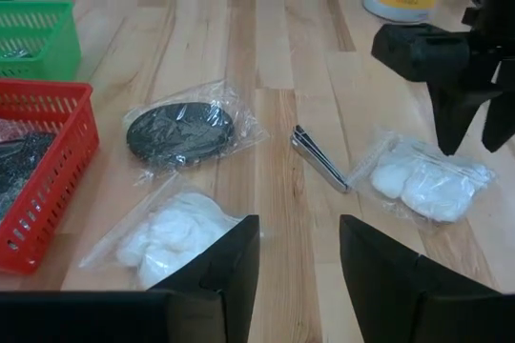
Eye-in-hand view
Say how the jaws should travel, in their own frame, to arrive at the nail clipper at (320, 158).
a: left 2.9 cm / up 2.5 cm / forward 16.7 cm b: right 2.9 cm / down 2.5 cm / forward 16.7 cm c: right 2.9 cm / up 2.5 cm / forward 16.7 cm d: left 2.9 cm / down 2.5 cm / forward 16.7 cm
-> b
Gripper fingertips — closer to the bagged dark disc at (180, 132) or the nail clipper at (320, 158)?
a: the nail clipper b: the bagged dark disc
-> a
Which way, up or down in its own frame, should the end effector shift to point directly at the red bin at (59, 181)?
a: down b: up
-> a
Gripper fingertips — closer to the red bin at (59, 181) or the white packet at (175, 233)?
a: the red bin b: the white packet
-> b
